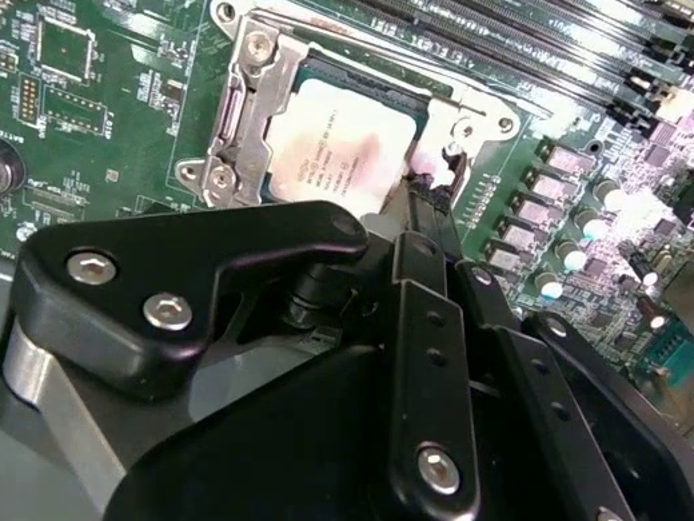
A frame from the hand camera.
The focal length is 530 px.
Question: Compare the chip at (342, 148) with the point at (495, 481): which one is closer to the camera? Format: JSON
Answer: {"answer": "point at (495, 481)"}

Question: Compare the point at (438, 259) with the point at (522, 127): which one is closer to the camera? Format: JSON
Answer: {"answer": "point at (438, 259)"}

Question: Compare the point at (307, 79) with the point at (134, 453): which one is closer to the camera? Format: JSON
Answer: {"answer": "point at (134, 453)"}

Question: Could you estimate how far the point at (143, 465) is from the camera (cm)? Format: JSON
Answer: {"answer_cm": 6}

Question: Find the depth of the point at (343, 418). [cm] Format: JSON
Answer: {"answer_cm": 7}

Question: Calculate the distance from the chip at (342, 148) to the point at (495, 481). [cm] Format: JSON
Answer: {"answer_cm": 12}

